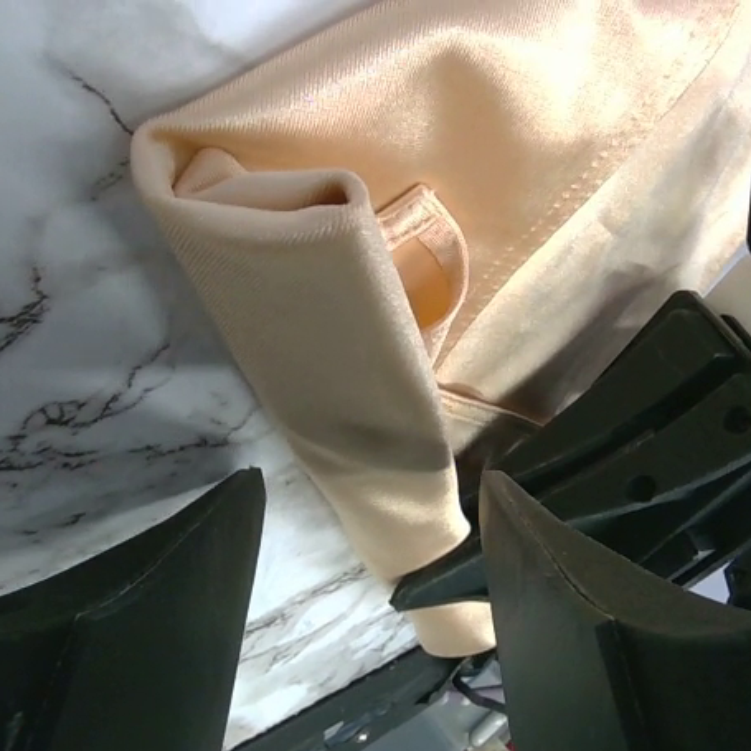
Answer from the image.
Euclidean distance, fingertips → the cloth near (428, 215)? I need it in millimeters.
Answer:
Approx. 61 mm
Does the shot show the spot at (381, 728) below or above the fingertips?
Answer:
Below
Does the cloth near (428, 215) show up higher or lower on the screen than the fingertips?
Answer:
Higher
